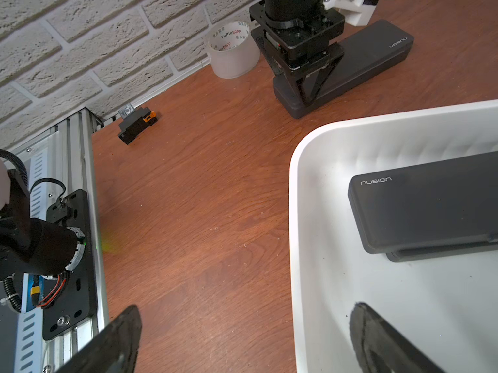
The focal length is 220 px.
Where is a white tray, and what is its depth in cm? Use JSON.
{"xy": [481, 308], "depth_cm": 19.1}
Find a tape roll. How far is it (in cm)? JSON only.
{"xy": [233, 53], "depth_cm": 37.9}
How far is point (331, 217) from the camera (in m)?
0.256
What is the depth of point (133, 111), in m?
0.407
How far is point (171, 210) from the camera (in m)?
0.323
